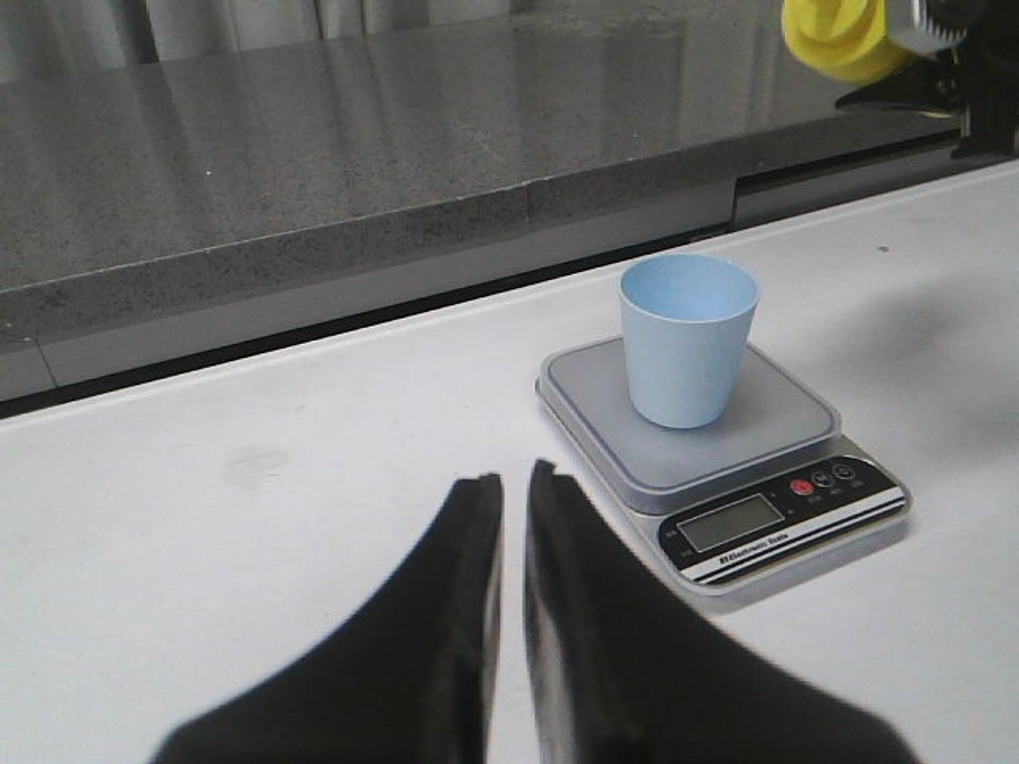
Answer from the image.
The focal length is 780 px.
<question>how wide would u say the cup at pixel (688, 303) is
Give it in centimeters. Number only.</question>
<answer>6.4</answer>
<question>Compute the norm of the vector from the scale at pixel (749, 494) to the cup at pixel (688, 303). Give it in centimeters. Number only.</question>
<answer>11.4</answer>
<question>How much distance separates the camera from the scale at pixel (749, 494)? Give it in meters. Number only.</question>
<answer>0.432</answer>
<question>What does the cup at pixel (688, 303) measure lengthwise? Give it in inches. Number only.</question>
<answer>4.0</answer>
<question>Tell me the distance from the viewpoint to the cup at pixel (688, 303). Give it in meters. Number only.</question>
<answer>0.461</answer>
